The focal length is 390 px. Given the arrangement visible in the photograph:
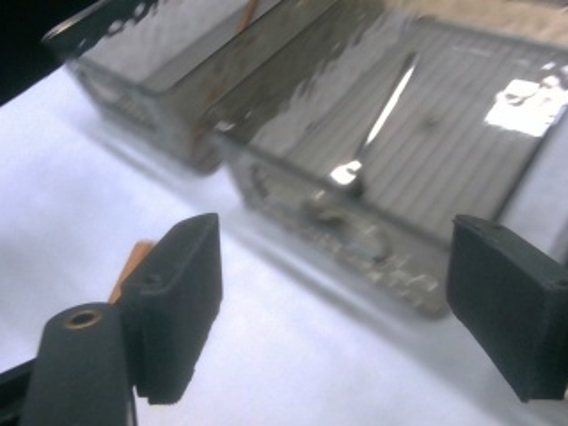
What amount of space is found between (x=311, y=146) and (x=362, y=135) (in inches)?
1.53

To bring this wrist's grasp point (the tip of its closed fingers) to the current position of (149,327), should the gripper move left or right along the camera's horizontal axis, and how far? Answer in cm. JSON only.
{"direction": "left", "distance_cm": 3.6}

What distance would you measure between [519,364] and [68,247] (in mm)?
285

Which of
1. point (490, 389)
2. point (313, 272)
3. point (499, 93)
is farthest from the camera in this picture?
point (499, 93)

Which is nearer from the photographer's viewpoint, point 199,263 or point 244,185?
point 199,263

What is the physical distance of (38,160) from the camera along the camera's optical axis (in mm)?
340

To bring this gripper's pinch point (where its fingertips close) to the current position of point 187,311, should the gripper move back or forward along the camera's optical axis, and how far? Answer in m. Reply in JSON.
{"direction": "back", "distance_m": 0.037}

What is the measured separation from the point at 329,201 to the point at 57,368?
13.2 centimetres

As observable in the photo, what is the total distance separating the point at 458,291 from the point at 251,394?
0.141 m

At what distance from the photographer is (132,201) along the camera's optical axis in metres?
0.292

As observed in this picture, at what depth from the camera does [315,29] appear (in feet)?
0.807

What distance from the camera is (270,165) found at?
0.187 m

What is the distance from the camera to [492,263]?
79mm

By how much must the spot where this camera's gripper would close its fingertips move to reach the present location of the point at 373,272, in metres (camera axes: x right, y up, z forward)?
(0.035, -0.025, 0.092)

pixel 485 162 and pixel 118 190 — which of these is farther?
pixel 118 190

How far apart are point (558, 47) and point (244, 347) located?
1.085 ft

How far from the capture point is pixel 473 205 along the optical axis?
233mm

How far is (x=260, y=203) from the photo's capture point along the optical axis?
0.244 meters

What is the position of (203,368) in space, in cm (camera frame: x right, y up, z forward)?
(-4.3, -8.4, 21.0)

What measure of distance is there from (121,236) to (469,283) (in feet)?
0.798

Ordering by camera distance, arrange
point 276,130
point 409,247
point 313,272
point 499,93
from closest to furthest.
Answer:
point 409,247 → point 313,272 → point 276,130 → point 499,93

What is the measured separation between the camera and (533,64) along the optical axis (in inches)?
11.60

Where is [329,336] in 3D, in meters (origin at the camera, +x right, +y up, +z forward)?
(0.025, -0.066, 0.207)

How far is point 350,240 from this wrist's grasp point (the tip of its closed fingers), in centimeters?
8.5

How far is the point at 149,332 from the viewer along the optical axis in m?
0.067

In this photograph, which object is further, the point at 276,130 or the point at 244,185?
the point at 276,130

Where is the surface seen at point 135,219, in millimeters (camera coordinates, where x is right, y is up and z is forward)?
(-106, -4, 281)
